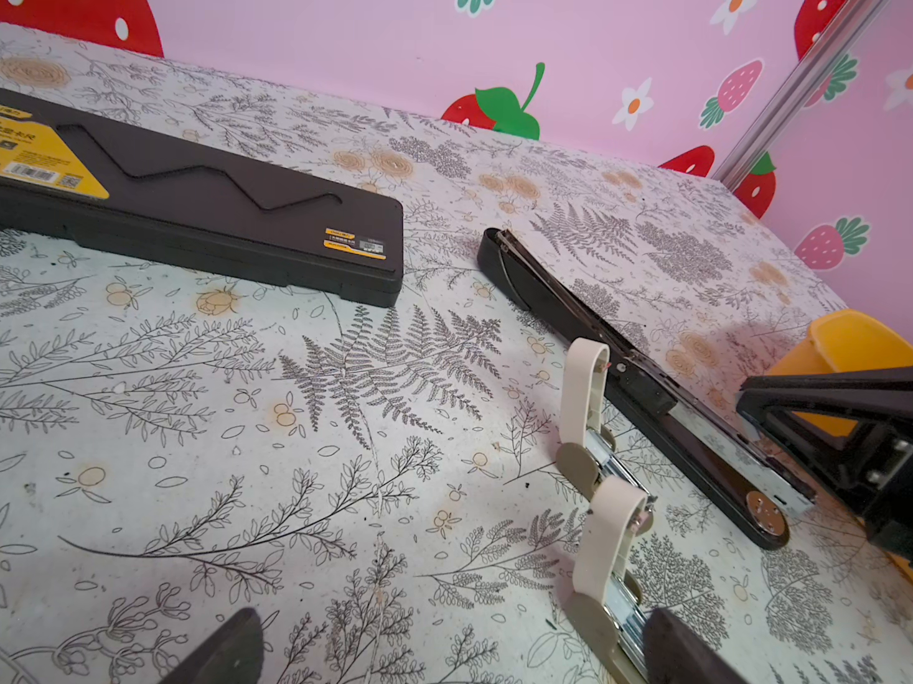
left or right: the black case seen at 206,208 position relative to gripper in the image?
Left
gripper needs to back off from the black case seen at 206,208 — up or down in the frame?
Down
